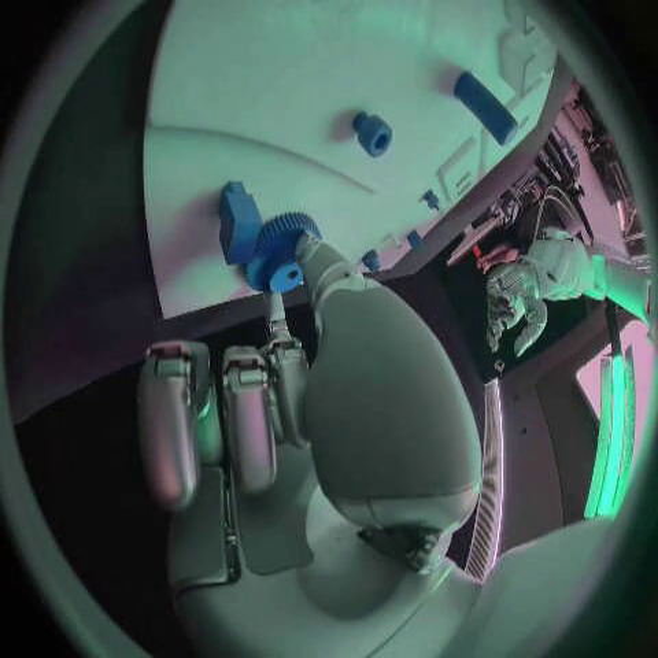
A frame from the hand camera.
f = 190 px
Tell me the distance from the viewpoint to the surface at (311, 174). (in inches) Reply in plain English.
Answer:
Looking through the camera, the surface at (311, 174) is about 3.3 in away.
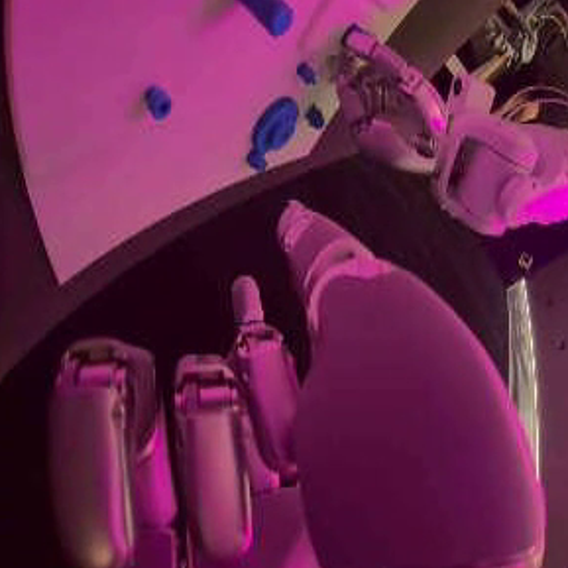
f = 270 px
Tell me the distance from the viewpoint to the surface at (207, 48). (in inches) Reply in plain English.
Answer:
Looking through the camera, the surface at (207, 48) is about 5.7 in away.
